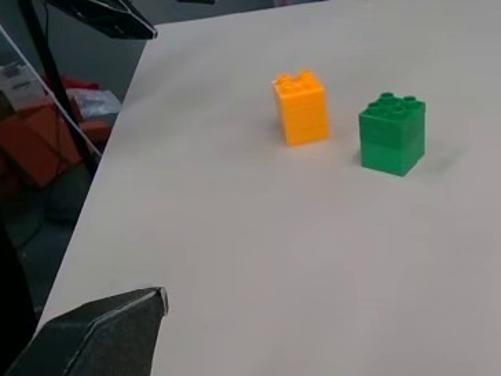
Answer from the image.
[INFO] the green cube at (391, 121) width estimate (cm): 3.9
